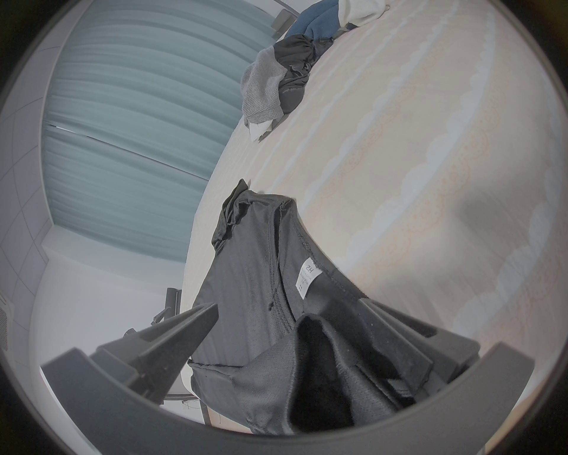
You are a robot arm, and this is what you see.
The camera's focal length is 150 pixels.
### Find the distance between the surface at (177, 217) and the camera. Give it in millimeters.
1730 mm from the camera.

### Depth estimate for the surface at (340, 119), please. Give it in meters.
Estimated at 0.148 m.

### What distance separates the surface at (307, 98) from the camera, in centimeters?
22.8 cm from the camera.

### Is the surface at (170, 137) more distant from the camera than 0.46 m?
yep

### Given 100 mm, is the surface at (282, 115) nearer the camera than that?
nope

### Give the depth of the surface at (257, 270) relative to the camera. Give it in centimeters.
It's roughly 19.1 cm from the lens.

